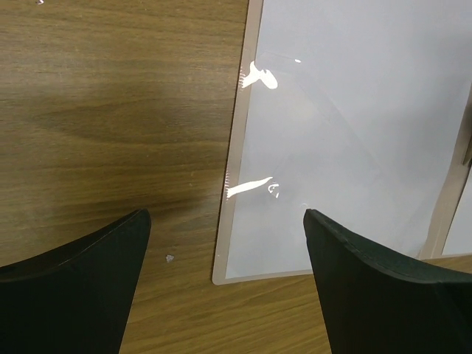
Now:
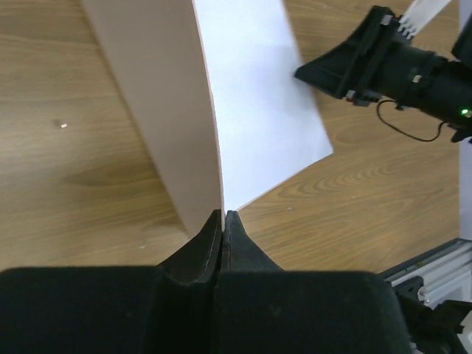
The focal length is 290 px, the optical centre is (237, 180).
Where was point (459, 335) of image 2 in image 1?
out of view
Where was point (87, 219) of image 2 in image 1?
[75, 202]
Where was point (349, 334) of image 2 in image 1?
on the gripper
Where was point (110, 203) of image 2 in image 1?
[122, 178]
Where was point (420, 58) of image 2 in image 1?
out of view
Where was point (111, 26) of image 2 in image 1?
out of view
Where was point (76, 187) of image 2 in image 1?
[58, 139]
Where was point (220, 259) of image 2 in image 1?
on the gripper
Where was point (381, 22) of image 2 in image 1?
out of view
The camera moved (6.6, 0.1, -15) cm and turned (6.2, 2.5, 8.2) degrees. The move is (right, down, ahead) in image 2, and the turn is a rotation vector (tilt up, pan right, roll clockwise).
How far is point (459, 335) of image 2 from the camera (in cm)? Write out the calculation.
Same point in image 1: out of view, so can't triangulate
Estimated depth ≈ 40.5 cm
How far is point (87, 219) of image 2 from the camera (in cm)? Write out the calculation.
Same point in image 1: (75, 202)
Lens distortion: small
Corrected for the turn = (75, 202) rotated by (-6.2, -2.5, -8.2) degrees = (62, 260)
Parallax in y = 260 - 219 = 41 px
Pixels from centre = 260 - 180 = 80 px
Depth = (focal length · move down - pixels from centre · move ahead) / parallax = (290 · 0.1 - 80 · (-15)) / 41 = (29 - (-1200)) / 41 = 1229 / 41 = 30.0 cm
